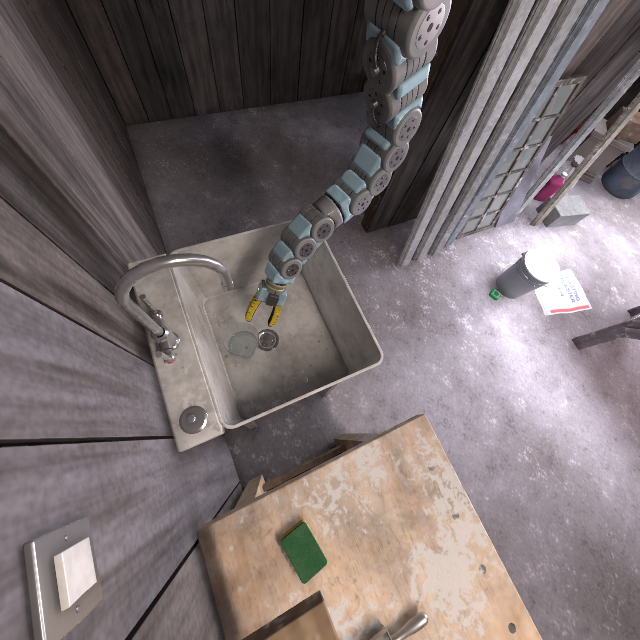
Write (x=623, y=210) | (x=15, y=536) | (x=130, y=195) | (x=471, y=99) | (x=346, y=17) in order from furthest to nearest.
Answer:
(x=623, y=210) > (x=346, y=17) > (x=130, y=195) > (x=471, y=99) > (x=15, y=536)

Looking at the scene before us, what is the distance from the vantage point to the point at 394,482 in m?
0.74

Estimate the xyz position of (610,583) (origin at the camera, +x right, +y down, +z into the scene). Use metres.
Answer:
(1.503, 1.364, 1.526)

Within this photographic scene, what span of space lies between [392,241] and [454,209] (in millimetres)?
457

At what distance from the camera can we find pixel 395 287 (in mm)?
1980

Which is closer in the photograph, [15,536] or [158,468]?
[15,536]

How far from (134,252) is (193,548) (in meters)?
0.92

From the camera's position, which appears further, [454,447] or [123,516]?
[454,447]

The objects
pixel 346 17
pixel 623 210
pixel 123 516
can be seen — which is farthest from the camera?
pixel 623 210

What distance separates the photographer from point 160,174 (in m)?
2.03

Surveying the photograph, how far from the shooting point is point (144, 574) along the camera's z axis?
1.363 feet

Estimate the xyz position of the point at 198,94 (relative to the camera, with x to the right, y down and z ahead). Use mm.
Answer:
(-886, -1645, 2151)

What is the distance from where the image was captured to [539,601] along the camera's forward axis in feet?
4.76

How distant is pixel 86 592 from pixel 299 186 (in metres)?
2.26

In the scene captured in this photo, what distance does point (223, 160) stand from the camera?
215.6 centimetres

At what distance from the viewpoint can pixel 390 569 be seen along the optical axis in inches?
26.39

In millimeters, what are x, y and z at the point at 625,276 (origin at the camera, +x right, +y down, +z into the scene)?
(2408, -343, 2324)

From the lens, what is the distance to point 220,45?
6.400 feet

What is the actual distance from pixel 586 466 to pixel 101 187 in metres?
2.71

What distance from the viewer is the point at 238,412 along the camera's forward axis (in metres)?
1.04

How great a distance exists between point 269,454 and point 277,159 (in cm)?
204.0

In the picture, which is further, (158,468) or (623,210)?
(623,210)

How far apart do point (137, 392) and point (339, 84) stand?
2.94 meters
